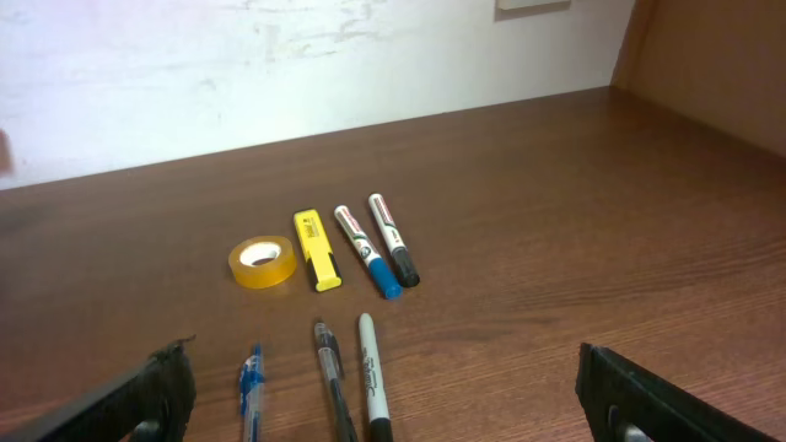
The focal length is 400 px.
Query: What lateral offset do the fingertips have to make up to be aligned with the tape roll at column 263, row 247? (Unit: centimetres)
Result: left 11.9 centimetres
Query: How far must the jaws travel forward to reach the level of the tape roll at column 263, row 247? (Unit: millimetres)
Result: 254 millimetres
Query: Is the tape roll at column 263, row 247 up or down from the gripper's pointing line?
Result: down
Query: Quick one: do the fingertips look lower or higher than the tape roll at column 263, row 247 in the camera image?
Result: lower
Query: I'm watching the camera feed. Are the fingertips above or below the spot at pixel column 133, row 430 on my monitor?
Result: above
